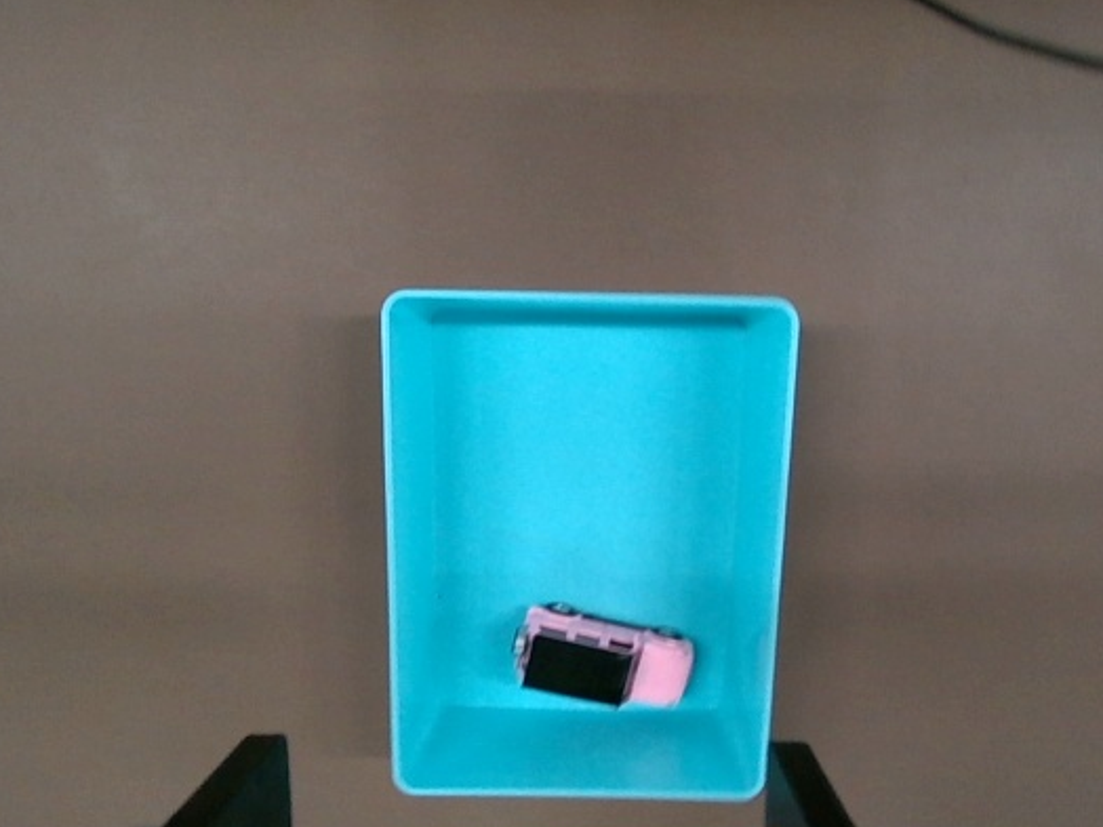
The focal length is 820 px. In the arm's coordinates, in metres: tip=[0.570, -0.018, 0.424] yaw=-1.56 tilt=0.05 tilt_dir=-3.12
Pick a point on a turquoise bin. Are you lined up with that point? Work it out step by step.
Turquoise bin: at (590, 442)
Where the gripper would land: (567, 451)
Error right in the picture ≈ 0.017 m
Error up in the picture ≈ 0.006 m
Picture right, in the arm's axes = (cos(yaw), sin(yaw)) = (cos(-1.56), sin(-1.56)) = (0.011, -1.000)
Picture up, in the arm's axes = (-sin(yaw), cos(yaw)) = (1.000, 0.011)
Move = error right × picture right + error up × picture up = 0.017 × (0.011, -1.000) + 0.006 × (1.000, 0.011) = (0.006, -0.017) m
New position = tip + move = (0.570, -0.018) + (0.006, -0.017) = (0.576, -0.035) m
Distance to move = √(0.006² + (-0.017)²) = 0.018 m
Lined up (within 0.02 m)? 0.018 < 0.02, so yes
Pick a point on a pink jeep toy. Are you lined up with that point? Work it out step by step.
Pink jeep toy: at (571, 653)
Where the gripper would land: (567, 451)
Error right in the picture ≈ 0.003 m
Error up in the picture ≈ -0.133 m
Picture right, in the arm's axes = (cos(yaw), sin(yaw)) = (cos(-1.56), sin(-1.56)) = (0.011, -1.000)
Picture up, in the arm's axes = (-sin(yaw), cos(yaw)) = (1.000, 0.011)
Move = error right × picture right + error up × picture up = 0.003 × (0.011, -1.000) + (-0.133) × (1.000, 0.011) = (-0.133, -0.004) m
New position = tip + move = (0.570, -0.018) + (-0.133, -0.004) = (0.437, -0.022) m
Distance to move = √((-0.133)² + (-0.004)²) = 0.133 m
Lined up (within 0.02 m)? 0.133 ≥ 0.02, so no
